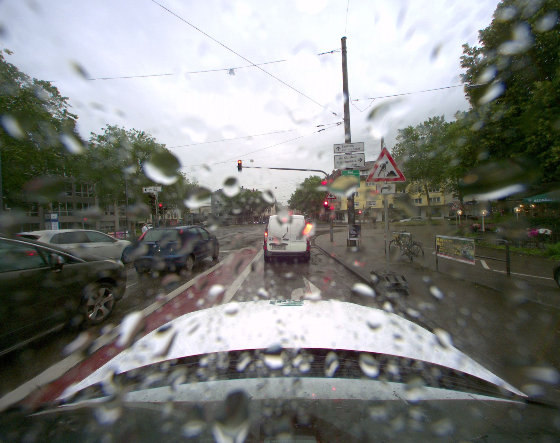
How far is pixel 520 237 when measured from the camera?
39.4 ft

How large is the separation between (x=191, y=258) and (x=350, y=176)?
9.42 m

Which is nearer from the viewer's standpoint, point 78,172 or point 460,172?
point 460,172

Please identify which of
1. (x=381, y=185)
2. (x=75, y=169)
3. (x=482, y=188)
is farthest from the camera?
(x=75, y=169)

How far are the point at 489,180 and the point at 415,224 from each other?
710 inches

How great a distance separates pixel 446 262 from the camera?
26.1 feet

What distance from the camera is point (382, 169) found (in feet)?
14.5

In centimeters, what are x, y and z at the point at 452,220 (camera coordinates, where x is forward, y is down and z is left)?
(3280, 3, -2641)

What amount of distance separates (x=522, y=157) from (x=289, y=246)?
16.0m

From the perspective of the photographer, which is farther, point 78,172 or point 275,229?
point 78,172

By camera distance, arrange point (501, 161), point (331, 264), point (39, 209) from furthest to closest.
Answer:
point (39, 209), point (501, 161), point (331, 264)

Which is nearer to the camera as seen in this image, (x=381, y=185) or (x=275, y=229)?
(x=381, y=185)

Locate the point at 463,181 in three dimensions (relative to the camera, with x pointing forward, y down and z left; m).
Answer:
(20.02, -3.68, -17.11)

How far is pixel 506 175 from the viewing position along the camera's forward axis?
14780mm

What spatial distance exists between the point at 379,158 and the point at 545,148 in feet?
50.2

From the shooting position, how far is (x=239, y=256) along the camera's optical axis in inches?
366

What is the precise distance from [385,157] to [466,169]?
2386 centimetres

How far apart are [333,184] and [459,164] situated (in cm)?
1274

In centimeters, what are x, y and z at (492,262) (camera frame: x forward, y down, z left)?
(826, 165, -821)

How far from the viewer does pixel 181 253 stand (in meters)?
6.23

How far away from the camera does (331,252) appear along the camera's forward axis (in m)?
9.57

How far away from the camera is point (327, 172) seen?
12.5 meters

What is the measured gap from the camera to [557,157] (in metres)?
11.1
